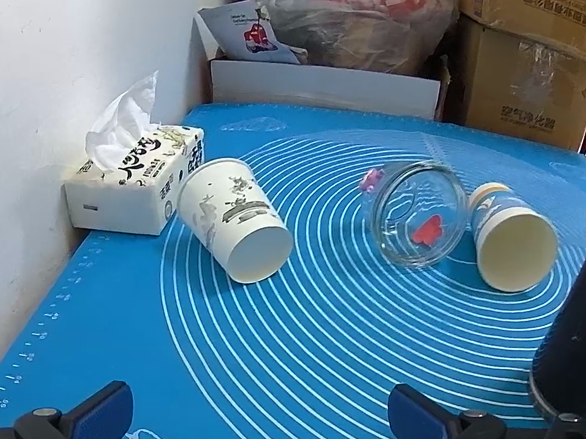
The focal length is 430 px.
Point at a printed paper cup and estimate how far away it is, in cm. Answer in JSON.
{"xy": [225, 208], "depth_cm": 29.6}
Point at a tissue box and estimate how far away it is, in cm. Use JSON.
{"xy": [134, 197], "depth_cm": 33.6}
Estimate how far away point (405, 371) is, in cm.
25.5
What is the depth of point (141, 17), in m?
0.417
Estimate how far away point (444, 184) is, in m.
0.311
